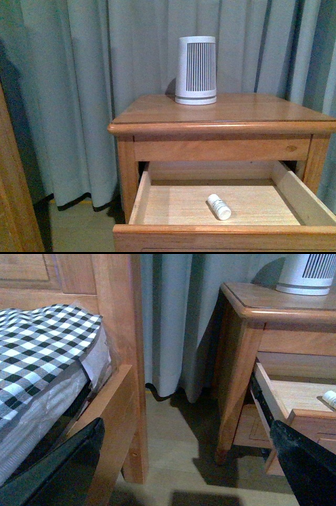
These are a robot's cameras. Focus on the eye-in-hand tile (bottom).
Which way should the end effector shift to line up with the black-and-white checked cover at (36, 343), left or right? left
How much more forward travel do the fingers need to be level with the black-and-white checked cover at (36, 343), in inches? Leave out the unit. 6.3
